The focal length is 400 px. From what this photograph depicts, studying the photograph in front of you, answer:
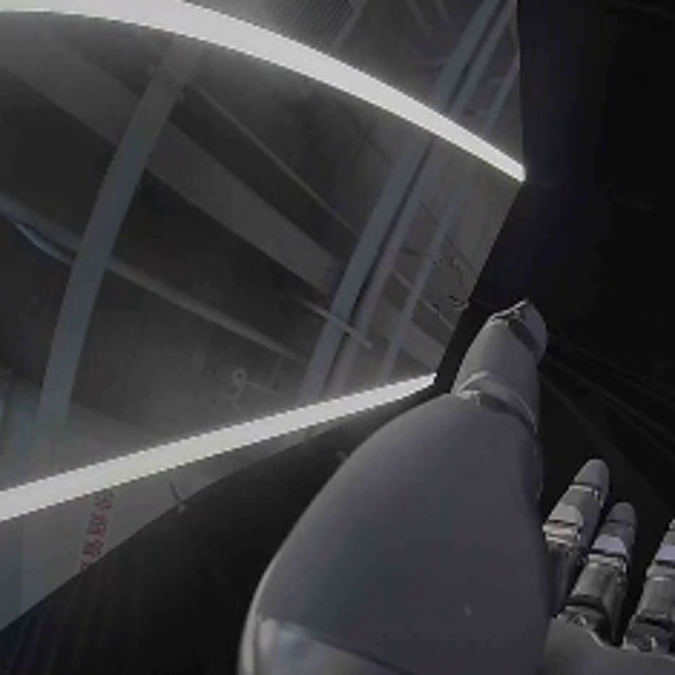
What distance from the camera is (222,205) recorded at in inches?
91.94

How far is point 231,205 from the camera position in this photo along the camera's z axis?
2.37 meters

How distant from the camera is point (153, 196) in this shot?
2076mm

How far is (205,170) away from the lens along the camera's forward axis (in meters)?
2.21

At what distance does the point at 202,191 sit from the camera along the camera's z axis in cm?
223.5
